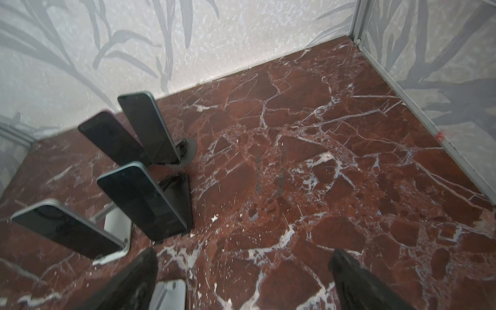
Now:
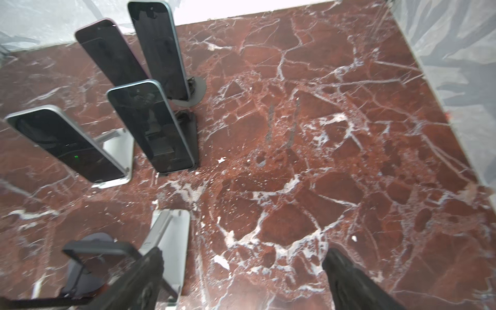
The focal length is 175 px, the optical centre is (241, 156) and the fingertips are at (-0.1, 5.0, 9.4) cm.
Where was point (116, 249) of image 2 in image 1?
out of view
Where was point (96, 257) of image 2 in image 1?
out of view
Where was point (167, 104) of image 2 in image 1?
[151, 179]
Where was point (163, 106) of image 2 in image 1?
[148, 182]
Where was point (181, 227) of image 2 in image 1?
[177, 301]
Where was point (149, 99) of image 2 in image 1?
[135, 178]
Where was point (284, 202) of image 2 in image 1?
[282, 259]
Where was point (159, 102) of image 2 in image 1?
[143, 178]
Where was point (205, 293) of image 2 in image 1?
out of view
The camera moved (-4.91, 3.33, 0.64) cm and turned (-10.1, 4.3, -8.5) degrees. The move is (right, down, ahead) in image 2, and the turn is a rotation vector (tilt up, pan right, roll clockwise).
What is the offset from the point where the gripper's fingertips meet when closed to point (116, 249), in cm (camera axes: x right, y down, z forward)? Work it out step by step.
In image 1: out of view, so can't triangulate
Depth ≈ 18.3 cm
Right of the camera ≈ -13.1 cm
Down from the camera ≈ 9.1 cm
From the fingertips = (right, down, depth) − fingertips = (-13.1, 9.1, 18.3) − (-0.1, 5.0, 9.4) = (-13.0, 4.1, 8.9) cm
If I closed now, would that point be between the fingertips? no
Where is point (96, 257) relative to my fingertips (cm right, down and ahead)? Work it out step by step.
In image 1: out of view, so can't triangulate
Depth ≈ 19.5 cm
Right of the camera ≈ -16.2 cm
Down from the camera ≈ 10.5 cm
From the fingertips = (right, down, depth) − fingertips = (-16.2, 10.5, 19.5) − (-0.1, 5.0, 9.4) = (-16.1, 5.5, 10.1) cm
If I closed now, would that point be between the fingertips? no
